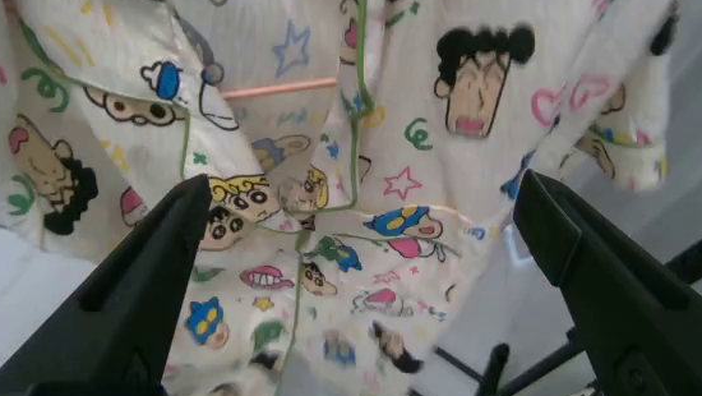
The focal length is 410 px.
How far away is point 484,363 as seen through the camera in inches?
46.15

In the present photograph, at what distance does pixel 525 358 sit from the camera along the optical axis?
47.21 inches

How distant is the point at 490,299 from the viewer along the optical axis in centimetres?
130.9

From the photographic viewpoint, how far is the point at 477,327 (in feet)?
4.07

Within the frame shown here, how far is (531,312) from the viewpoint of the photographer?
130.3cm

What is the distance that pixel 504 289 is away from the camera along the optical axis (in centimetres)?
134.2

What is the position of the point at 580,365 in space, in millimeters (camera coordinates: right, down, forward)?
(637, 468, 1171)

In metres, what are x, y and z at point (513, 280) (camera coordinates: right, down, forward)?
(0.529, 0.268, 1.369)

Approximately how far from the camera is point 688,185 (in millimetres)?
1033

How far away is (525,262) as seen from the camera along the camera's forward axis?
1419mm

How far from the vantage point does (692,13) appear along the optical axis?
860 mm

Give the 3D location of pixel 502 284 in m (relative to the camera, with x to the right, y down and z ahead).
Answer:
(0.486, 0.278, 1.355)
